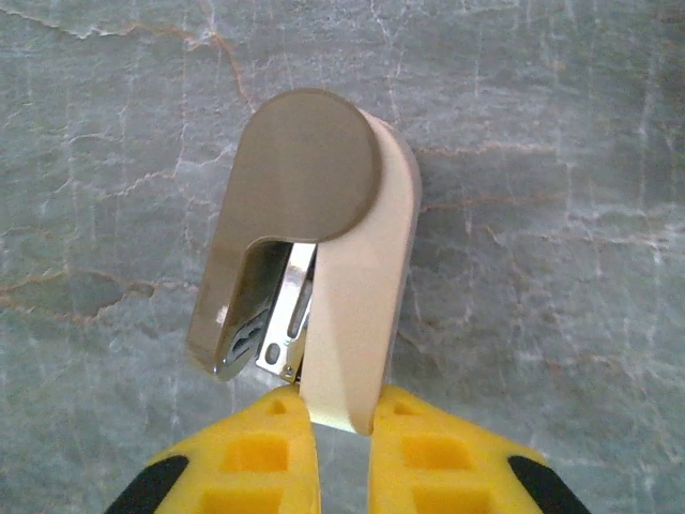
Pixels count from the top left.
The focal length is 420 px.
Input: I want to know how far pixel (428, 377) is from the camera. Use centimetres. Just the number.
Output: 11
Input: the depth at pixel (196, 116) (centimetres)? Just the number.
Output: 12
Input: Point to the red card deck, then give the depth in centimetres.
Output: No red card deck in this image
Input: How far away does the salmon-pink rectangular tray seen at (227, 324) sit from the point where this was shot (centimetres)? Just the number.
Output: No salmon-pink rectangular tray visible
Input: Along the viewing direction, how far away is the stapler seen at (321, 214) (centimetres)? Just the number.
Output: 7
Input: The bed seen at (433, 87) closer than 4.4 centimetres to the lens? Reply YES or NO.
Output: Can't see any bed
